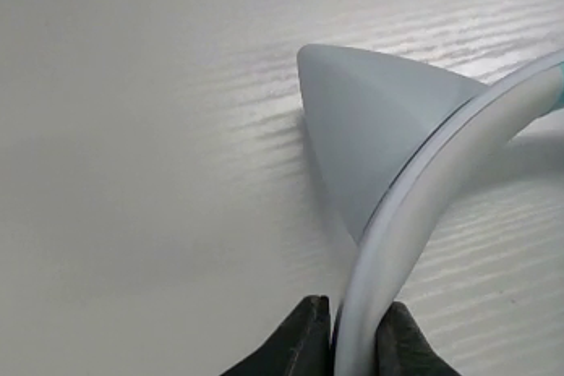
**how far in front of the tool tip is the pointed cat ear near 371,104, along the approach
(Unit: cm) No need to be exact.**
3 cm

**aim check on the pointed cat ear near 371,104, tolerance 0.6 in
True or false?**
false

